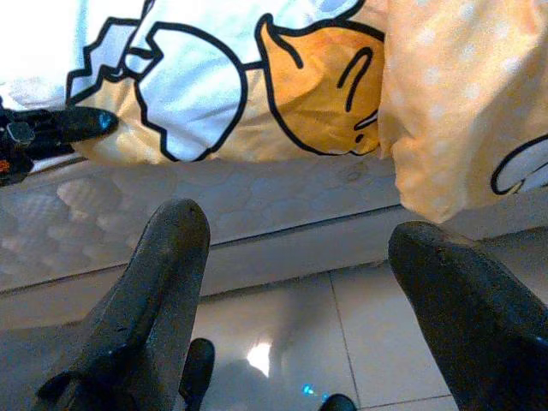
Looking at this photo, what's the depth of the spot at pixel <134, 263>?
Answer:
0.071 m
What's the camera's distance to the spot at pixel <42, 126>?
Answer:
0.259 m
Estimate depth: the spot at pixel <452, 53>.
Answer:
0.230 m
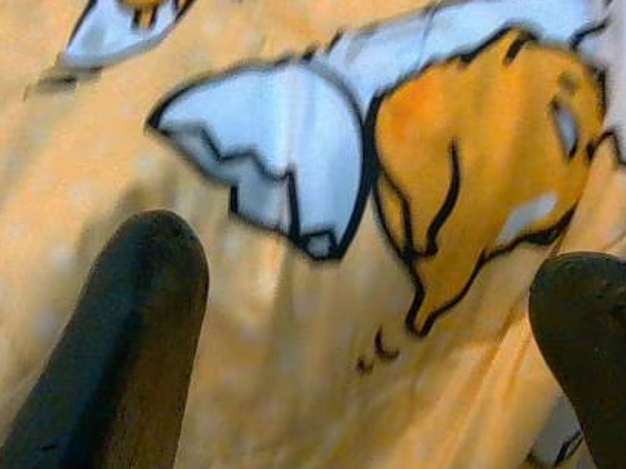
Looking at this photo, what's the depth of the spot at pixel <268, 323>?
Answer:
0.276 m
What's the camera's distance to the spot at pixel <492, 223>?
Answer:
0.299 m
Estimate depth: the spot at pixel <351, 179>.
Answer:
0.284 m
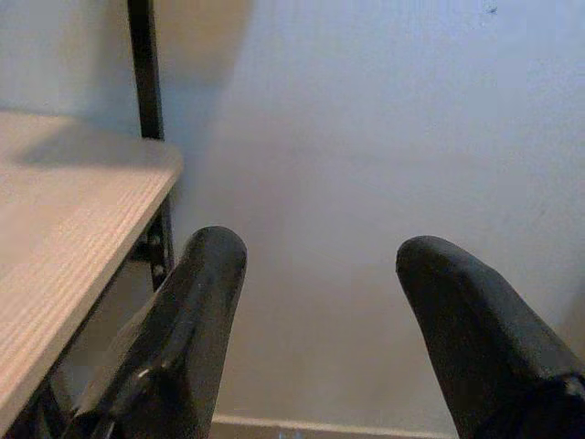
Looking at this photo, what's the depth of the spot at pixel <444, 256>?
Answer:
0.084 m
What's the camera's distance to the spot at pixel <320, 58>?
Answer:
0.383 m
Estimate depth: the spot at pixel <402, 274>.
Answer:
0.104 m
